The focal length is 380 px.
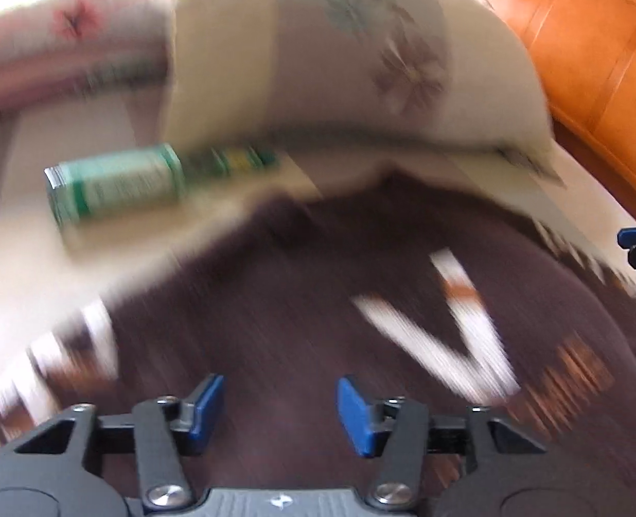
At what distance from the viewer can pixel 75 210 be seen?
308 millimetres

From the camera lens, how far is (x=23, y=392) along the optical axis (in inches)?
7.76

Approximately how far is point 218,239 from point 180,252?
41mm

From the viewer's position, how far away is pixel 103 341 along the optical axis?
230 mm

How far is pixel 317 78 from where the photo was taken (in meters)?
0.41

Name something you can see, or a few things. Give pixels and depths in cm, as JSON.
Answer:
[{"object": "green bottle", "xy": [116, 191], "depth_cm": 32.4}, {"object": "floral pillow", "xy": [337, 48], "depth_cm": 40.0}, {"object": "dark brown sweater", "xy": [295, 294], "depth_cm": 30.1}]

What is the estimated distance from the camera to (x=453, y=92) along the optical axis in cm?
48.2

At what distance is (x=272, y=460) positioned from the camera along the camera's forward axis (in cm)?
20.6

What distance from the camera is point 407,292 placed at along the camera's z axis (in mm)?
329

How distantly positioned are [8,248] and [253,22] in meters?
0.35

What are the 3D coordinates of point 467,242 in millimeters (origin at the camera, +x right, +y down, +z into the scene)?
(161, -20, 390)

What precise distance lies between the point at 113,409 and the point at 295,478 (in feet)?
0.40

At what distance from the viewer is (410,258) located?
0.36 meters

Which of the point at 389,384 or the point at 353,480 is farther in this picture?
the point at 389,384

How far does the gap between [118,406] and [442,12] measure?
1.980 ft

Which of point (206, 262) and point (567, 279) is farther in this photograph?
point (567, 279)

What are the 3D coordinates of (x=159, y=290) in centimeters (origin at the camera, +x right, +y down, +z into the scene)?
(-11.7, 2.2, 26.7)

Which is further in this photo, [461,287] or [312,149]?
[312,149]
